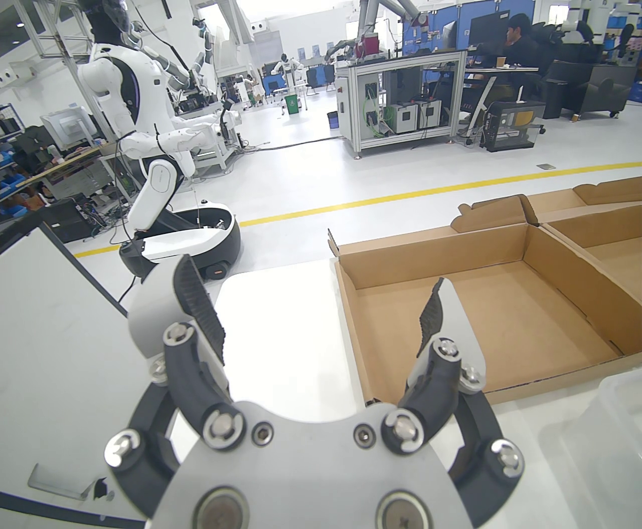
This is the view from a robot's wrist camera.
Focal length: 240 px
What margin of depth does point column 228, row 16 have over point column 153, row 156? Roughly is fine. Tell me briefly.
Approximately 346 cm.
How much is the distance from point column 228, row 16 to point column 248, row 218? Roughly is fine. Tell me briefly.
Somewhere around 543 cm.
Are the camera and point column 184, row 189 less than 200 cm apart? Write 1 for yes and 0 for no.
0
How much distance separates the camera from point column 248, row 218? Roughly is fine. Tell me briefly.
217 cm, roughly.
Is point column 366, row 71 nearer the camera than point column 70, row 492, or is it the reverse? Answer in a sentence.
The nearer one is point column 70, row 492.
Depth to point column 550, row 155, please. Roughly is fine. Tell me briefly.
Roughly 214 cm.
